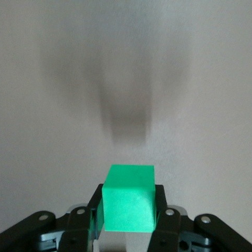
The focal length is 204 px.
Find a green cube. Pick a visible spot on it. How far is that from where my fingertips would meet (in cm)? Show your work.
Where the fingertips would meet: at (130, 205), depth ≈ 16.4 cm
Green cube: at (129, 198), depth ≈ 12.9 cm
Ahead = object depth − fingertip depth = 12.9 − 16.4 = -3.5 cm
Right of the fingertips ≈ 0.1 cm
Down from the fingertips ≈ -1.8 cm
Distance = √(ahead² + right² + down²) = √((-3.5)² + 0.1² + (-1.8)²) = 3.9 cm
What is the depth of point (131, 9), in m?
0.189
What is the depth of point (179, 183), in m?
0.243
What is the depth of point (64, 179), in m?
0.243
